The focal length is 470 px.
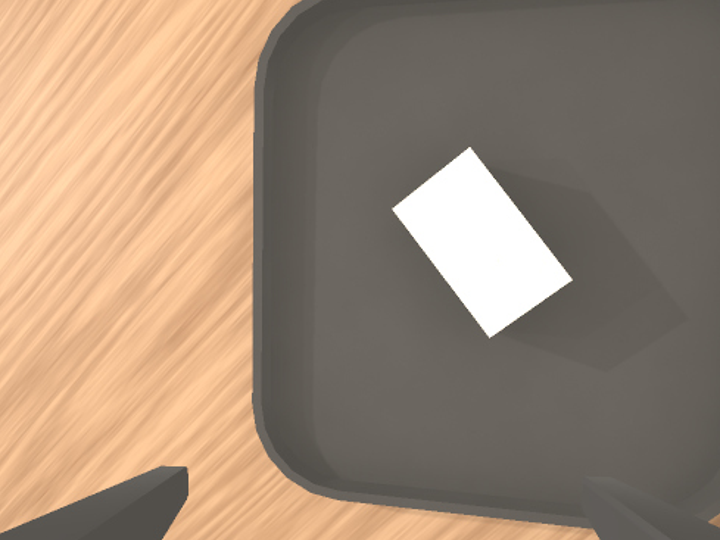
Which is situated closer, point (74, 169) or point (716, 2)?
point (716, 2)

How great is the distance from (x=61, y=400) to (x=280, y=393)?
149 mm

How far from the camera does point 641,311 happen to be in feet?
0.743

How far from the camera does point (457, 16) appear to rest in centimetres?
24.5

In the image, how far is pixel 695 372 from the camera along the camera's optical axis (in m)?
0.221

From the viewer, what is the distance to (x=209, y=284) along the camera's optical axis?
27.8cm

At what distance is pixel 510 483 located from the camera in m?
0.239

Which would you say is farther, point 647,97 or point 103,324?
point 103,324

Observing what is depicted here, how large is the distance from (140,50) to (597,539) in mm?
372

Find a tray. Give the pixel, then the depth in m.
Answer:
[607, 175], 0.230 m

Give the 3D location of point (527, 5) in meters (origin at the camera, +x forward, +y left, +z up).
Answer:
(0.238, -0.084, 0.130)

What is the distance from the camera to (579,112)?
0.764 feet

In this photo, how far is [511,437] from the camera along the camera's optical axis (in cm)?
23.9

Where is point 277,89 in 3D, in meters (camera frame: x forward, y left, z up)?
(0.265, 0.045, 0.098)

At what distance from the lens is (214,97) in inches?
10.88

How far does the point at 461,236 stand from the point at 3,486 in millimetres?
338

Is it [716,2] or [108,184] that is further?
[108,184]

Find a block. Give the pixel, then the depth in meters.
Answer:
[480,243], 0.214 meters

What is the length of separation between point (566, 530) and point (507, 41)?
255mm
